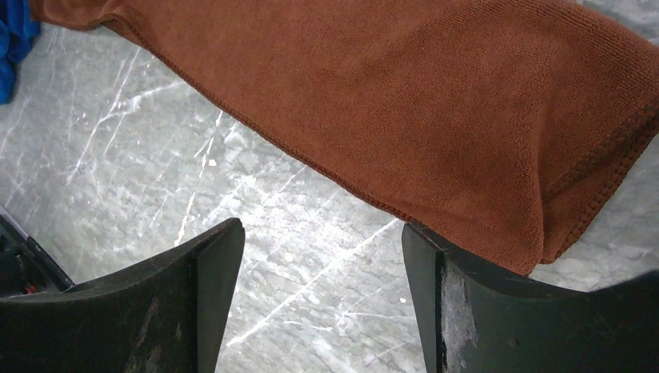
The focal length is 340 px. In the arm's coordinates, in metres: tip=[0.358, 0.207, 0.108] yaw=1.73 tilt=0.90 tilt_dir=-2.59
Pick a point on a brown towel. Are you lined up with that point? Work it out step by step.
Brown towel: pixel (468, 106)
Spot straight below the gripper: (388, 203)
Offset right in the picture ≈ 0.052 m
Offset up in the picture ≈ 0.063 m
Picture right, in the arm's axes = (cos(yaw), sin(yaw)) = (cos(1.73), sin(1.73)) = (-0.159, 0.987)
Picture up, in the arm's axes = (-sin(yaw), cos(yaw)) = (-0.987, -0.159)
Move = offset right × picture right + offset up × picture up = 0.052 × (-0.159, 0.987) + 0.063 × (-0.987, -0.159) = (-0.070, 0.041) m
Target = tip + move = (0.358, 0.207) + (-0.070, 0.041) = (0.288, 0.248) m
Distance to move = √((-0.070)² + 0.041²) = 0.081 m
Lined up (within 0.02 m)? 0.081 ≥ 0.02, so no
